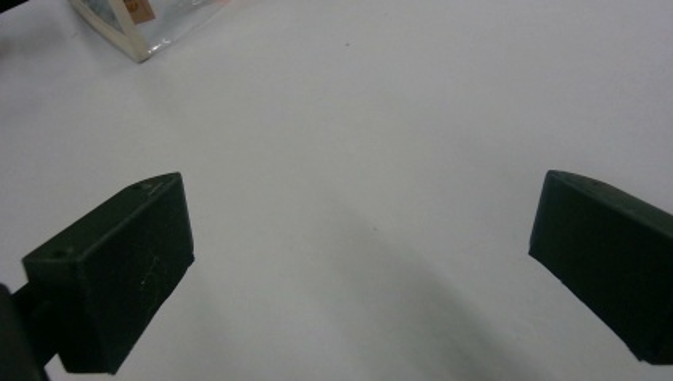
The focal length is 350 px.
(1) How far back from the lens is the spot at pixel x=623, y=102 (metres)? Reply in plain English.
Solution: Roughly 0.177 meters from the viewpoint.
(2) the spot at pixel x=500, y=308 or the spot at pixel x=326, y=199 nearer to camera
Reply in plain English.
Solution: The spot at pixel x=500, y=308, by the look of it.
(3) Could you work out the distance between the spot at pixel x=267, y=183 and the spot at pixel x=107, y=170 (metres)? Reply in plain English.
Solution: Best guess: 0.115 meters.
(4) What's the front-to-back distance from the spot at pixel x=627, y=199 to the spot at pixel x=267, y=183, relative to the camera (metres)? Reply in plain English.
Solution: About 0.121 meters further away.
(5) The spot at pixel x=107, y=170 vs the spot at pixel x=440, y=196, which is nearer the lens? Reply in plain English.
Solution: The spot at pixel x=440, y=196 is the nearer one.
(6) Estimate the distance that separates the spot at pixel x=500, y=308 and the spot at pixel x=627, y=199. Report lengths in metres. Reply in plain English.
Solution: That's roughly 0.077 meters.
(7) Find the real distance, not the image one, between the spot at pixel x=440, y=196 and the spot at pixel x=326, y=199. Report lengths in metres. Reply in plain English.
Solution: 0.057 meters
